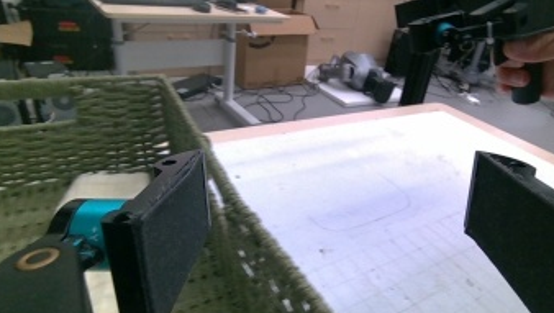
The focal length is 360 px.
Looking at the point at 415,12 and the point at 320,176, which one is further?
the point at 320,176

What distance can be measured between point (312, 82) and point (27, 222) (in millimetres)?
2600

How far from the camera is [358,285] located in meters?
0.321

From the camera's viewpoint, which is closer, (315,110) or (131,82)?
(131,82)

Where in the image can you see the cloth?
(108, 187)

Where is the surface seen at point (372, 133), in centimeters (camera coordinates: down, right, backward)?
(-4.0, 16.8, -61.2)

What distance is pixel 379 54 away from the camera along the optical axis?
351.6 cm

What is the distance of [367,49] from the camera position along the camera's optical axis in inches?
134.49

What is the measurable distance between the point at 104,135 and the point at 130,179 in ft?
0.218

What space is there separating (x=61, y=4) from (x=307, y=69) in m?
1.784

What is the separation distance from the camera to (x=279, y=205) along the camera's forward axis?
0.414m

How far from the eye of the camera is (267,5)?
269.9 centimetres

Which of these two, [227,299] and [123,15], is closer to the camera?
[227,299]

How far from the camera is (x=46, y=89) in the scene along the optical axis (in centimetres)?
35.8

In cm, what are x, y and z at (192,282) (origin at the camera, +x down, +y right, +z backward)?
(10.5, -7.0, -30.3)

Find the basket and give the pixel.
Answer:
[56,122]

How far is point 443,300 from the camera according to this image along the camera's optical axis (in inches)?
12.25

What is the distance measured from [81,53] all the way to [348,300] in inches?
106.90

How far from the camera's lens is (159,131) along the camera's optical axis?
0.426m

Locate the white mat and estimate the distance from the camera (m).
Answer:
(349, 179), 0.475 m
